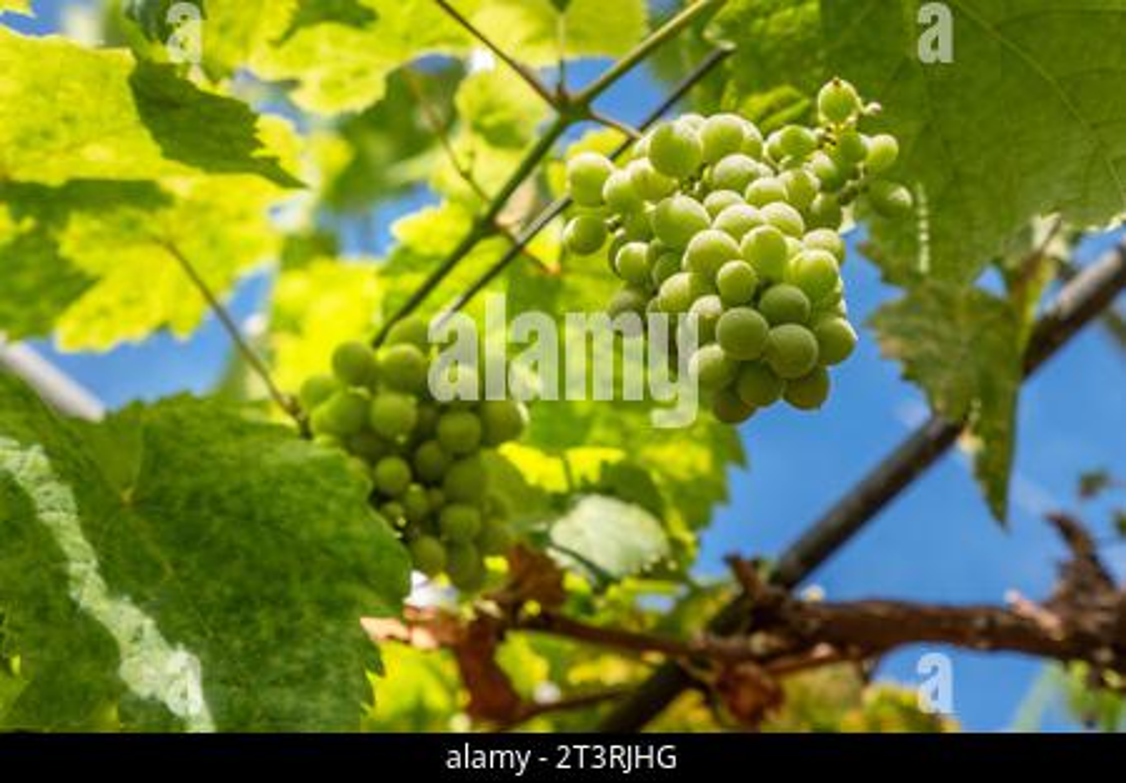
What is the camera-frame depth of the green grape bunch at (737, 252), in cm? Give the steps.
Opposite edges: (567, 193), (910, 193)
Real size parallel to the image plane ≈ 9.3 cm
Apparent size = 910 - 567 = 343 px
Focal length ≈ 2780 px
Depth = focal length × real size / apparent size = 2780 × 9.3 / 343 = 75.4 cm
